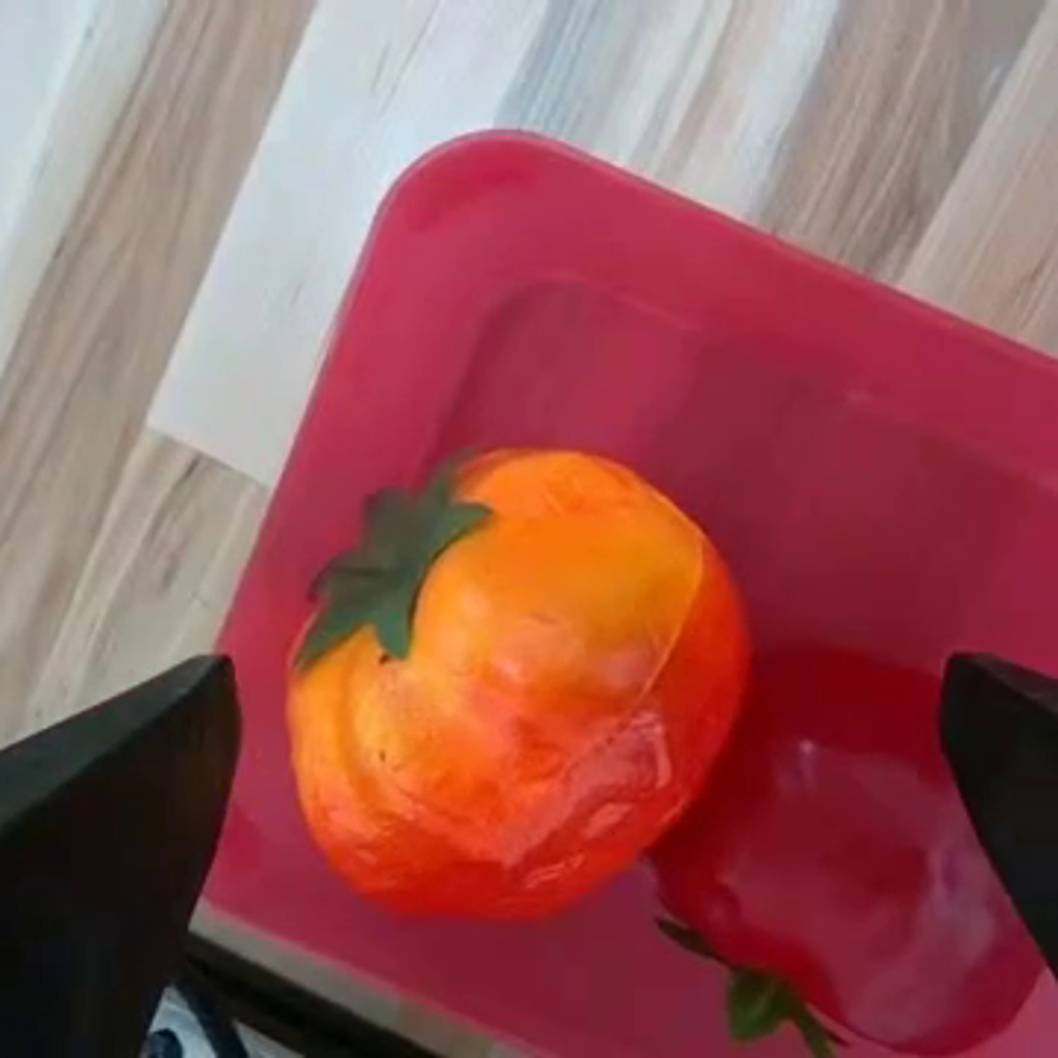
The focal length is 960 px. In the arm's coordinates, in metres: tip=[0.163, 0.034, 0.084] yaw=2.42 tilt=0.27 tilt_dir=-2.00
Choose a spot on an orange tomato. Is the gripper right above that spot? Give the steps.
Orange tomato: at (504, 753)
Where the gripper would land: (590, 674)
Offset right in the image ≈ -0.011 m
Offset up in the image ≈ -0.011 m
Image right, in the arm's axes = (cos(yaw), sin(yaw)) = (cos(2.42), sin(2.42)) = (-0.751, 0.661)
Image up, in the arm's axes = (-sin(yaw), cos(yaw)) = (-0.661, -0.751)
Move = offset right × image right + offset up × image up = -0.011 × (-0.751, 0.661) + (-0.011) × (-0.661, -0.751) = (0.016, 0.001) m
Goal = tip + move = (0.163, 0.034) + (0.016, 0.001) = (0.179, 0.035) m
Distance to move = √(0.016² + 0.001²) = 0.016 m
Lined up (within 0.02 m)? 0.016 < 0.02, so yes
